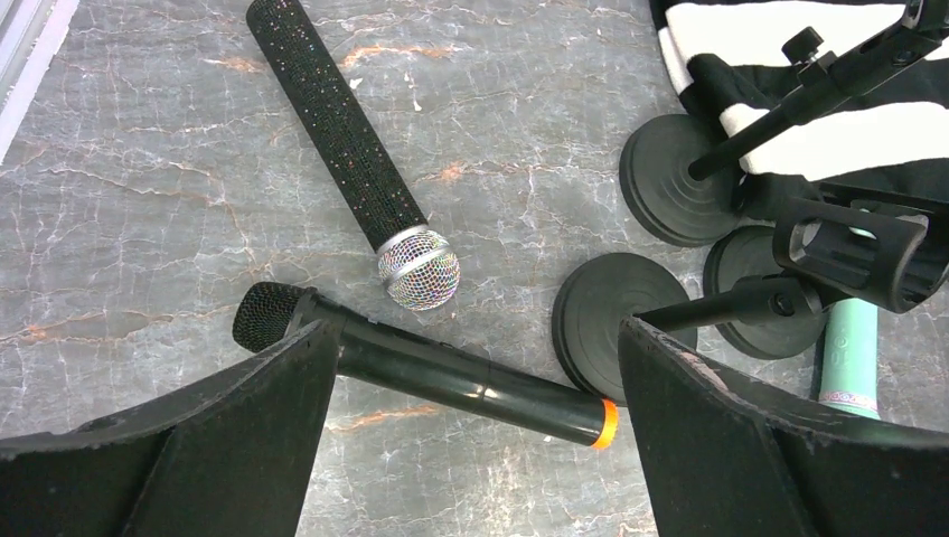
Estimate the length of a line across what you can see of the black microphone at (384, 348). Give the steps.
True span ≈ 23.8 cm
Opposite edges: (239, 307), (617, 414)
Apparent span = √((617 − 239)² + (414 − 307)²) = 393 px
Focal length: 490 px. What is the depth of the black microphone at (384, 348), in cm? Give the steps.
Depth = focal length × true span / apparent span = 490 × 23.8 / 393 = 29.7 cm
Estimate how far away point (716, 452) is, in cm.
8.7
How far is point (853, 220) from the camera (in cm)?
16.7
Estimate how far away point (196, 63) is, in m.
0.329
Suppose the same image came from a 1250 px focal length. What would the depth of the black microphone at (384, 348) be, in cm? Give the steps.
Depth = focal length × true span / apparent span = 1250 × 23.8 / 393 = 75.7 cm
